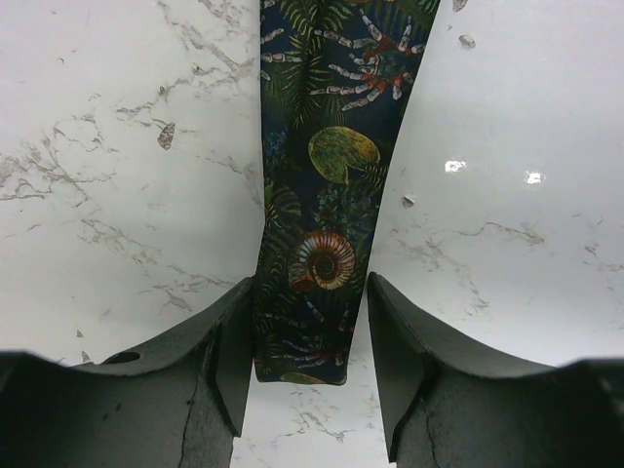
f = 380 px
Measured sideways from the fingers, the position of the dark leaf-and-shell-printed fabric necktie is 0.01 m right.
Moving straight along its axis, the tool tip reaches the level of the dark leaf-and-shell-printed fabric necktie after 0.03 m.
